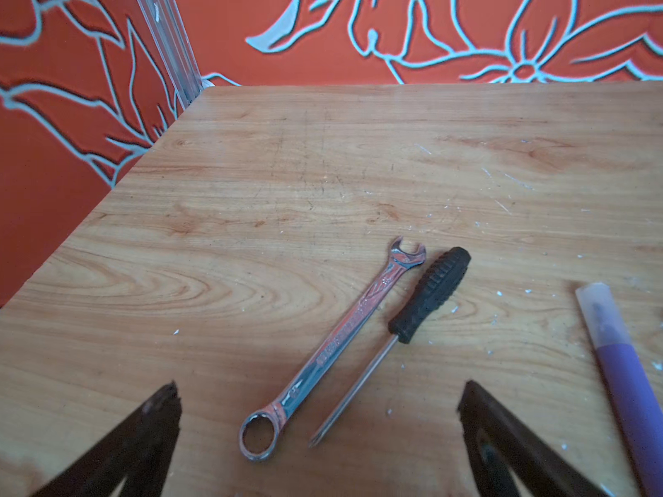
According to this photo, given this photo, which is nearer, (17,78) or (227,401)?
(227,401)

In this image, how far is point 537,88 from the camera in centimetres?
36.4

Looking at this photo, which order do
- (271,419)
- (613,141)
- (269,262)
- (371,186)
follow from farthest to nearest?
1. (613,141)
2. (371,186)
3. (269,262)
4. (271,419)

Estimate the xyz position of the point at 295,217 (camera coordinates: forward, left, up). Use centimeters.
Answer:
(24.7, 3.3, 2.6)

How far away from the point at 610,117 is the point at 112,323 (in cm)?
50.9

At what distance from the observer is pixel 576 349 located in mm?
170

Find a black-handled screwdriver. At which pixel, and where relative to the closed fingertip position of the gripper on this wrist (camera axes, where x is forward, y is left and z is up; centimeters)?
(410, 318), offset (7.7, -5.4, 0.9)

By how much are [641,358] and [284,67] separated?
48.1 cm

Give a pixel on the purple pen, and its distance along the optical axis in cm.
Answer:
(642,413), 14.0 cm

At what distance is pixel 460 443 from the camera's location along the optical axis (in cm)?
14.6

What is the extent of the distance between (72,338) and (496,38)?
54.3 cm

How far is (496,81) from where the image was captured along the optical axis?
40.9 centimetres

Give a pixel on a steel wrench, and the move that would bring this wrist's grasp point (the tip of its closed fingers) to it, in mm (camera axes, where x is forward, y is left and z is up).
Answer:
(337, 348), offset (76, -9, -9)

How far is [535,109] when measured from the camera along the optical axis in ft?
1.092

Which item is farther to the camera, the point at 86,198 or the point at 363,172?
the point at 86,198

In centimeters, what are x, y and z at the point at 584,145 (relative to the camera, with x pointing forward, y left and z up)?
(28.8, -25.0, 9.5)

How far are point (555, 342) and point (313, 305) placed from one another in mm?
146

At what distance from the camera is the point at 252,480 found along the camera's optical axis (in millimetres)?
138

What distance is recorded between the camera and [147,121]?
0.386 metres

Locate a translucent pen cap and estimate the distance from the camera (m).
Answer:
(602, 314), 0.172 m

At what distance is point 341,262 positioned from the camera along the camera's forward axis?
0.215m
